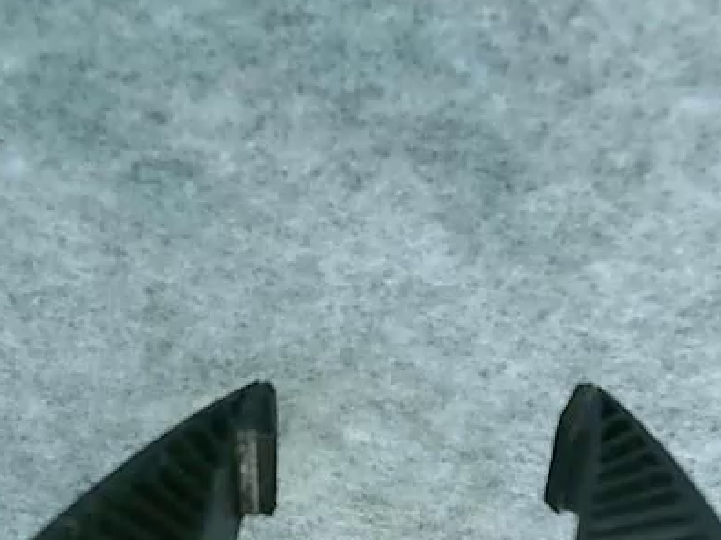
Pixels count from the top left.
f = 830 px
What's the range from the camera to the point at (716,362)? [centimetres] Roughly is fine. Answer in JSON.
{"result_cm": 16}
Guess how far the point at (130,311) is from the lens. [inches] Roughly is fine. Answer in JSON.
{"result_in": 6}
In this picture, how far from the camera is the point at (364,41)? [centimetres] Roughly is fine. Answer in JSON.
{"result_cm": 13}
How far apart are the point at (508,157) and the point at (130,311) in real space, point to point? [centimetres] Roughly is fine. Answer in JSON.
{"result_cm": 8}
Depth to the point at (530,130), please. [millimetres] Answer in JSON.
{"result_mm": 132}
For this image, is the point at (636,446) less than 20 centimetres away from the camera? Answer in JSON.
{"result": true}
